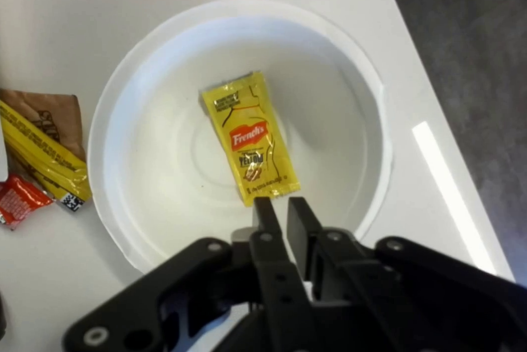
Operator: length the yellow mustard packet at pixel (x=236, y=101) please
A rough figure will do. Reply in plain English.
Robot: Lengthwise, the yellow mustard packet at pixel (x=236, y=101) comes in at around 3 inches.
